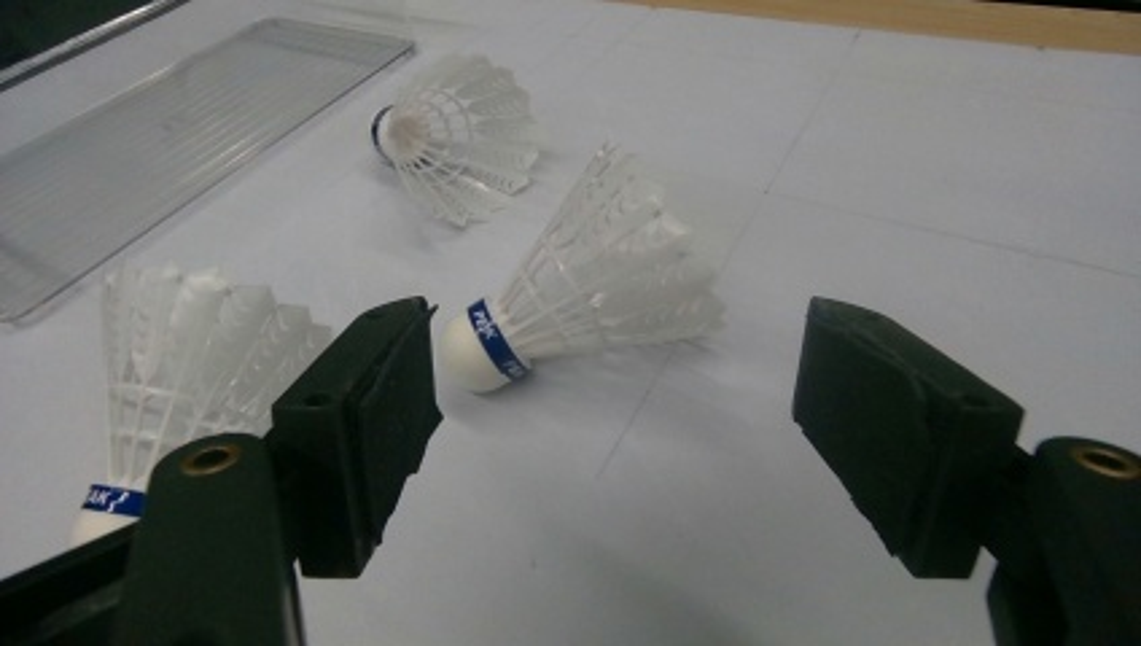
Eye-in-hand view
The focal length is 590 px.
How far should the jaws open to grab the shuttlecock at pixel column 458, row 127? Write numbers in words.

Seven centimetres

Depth reading at the shuttlecock at pixel column 458, row 127? Write numbers in words.

Twenty-six centimetres

